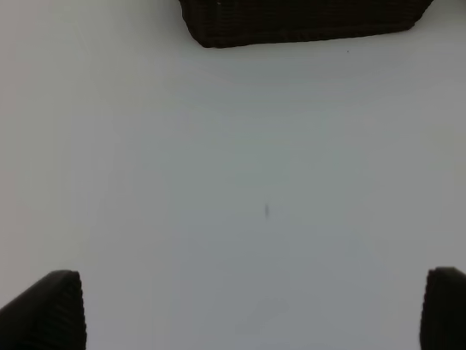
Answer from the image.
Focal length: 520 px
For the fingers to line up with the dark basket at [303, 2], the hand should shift 5.8 centimeters right.
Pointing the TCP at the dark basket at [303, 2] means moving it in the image up.
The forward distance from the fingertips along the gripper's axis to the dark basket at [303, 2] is 39.2 centimeters.
